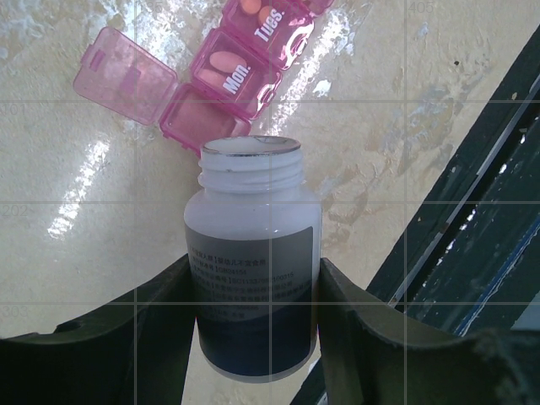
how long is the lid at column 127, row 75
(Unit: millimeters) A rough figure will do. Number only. 39
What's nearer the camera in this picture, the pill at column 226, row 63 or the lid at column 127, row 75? lid
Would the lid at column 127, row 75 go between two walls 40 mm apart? Yes
